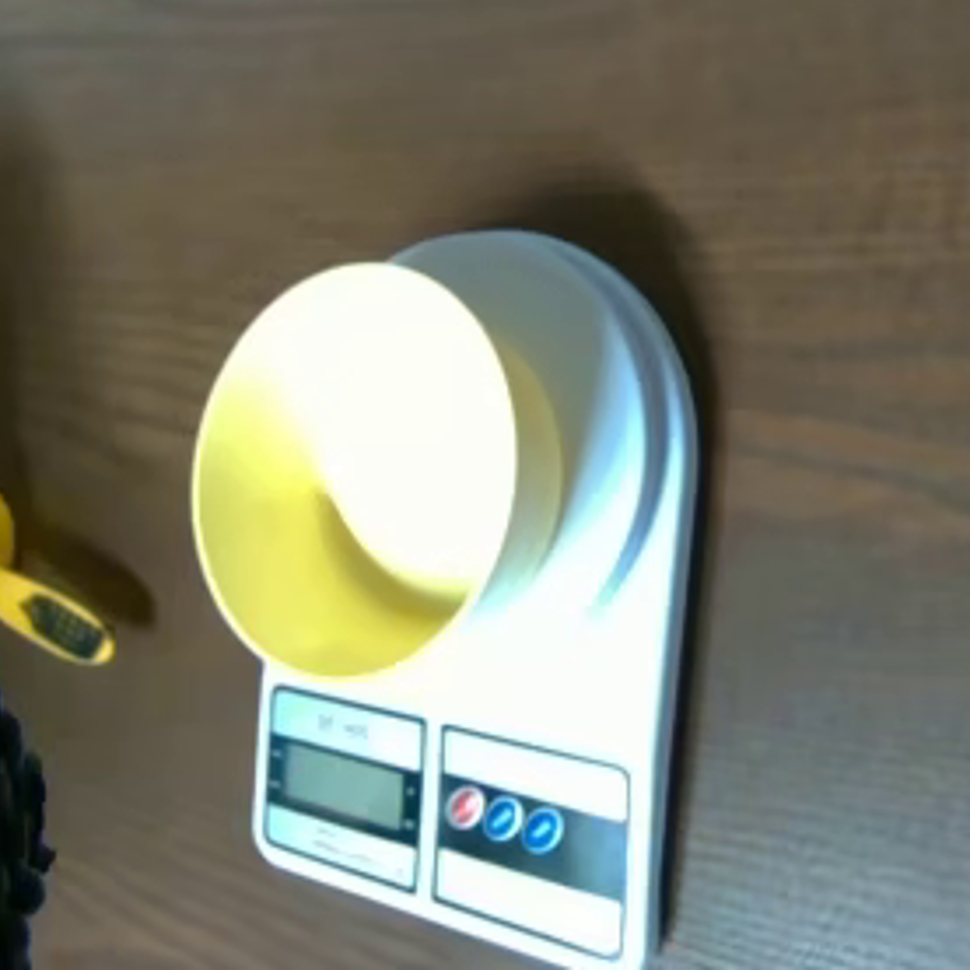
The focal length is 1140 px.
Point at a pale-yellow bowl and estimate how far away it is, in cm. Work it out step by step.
Position in the image: (372, 467)
Edge pixels: (271, 308), (451, 624)
Apparent size = sqrt((451 - 271)^2 + (624 - 308)^2) = 364 px
Actual size ≈ 11.1 cm
Distance from the camera = focal length * actual size / apparent size = 1140 * 11.1 / 364 = 34.8 cm
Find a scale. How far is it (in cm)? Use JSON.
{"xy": [460, 775], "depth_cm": 35.5}
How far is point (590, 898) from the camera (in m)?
0.328
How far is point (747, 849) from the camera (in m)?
0.326
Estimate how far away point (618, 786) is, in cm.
32.8
